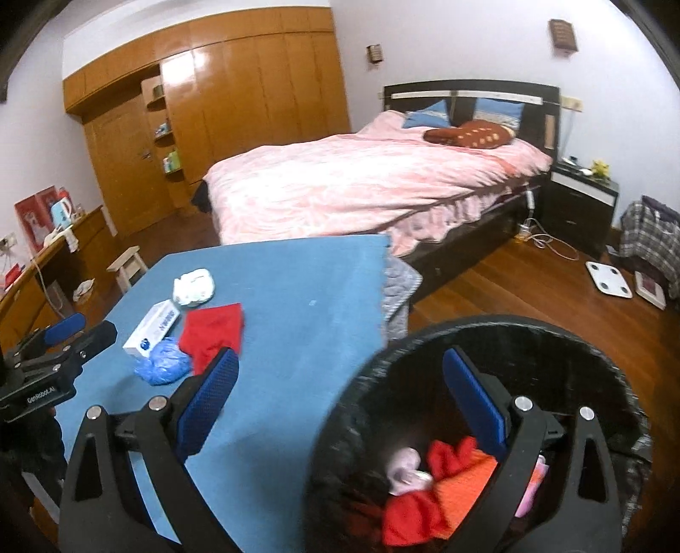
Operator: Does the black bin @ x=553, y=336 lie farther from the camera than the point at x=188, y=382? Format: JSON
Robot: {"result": true}
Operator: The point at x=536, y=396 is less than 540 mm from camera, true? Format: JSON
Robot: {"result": true}
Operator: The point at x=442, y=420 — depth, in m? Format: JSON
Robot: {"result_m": 0.276}
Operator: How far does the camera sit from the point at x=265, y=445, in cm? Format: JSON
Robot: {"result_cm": 20.3}
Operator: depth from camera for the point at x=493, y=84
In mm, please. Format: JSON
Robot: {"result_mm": 1344}
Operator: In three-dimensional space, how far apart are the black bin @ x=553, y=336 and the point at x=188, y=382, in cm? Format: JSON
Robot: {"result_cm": 33.8}
